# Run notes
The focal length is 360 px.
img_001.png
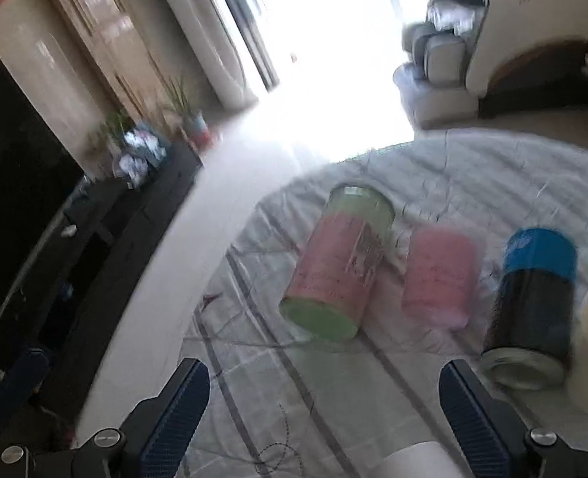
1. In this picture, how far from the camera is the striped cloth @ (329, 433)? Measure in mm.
241 millimetres
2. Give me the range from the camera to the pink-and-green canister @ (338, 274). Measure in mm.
268 millimetres
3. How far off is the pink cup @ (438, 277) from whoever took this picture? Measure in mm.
243 millimetres
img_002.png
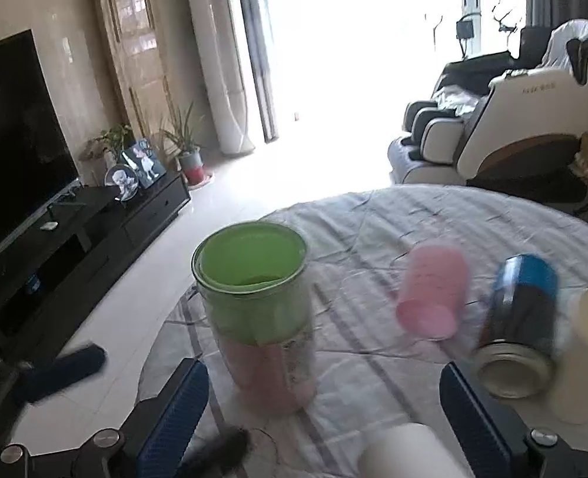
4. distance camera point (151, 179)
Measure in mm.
1882 millimetres
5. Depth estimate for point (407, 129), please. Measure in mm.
1901 millimetres
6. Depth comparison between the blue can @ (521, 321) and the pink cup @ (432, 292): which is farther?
the pink cup
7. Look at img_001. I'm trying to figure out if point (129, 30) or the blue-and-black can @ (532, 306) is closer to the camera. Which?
the blue-and-black can @ (532, 306)
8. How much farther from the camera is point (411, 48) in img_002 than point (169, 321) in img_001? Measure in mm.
961 millimetres
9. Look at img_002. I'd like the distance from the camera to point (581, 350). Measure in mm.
159 millimetres
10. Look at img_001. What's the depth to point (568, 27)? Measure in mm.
1060 millimetres
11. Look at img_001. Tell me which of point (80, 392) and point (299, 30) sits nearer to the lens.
point (80, 392)
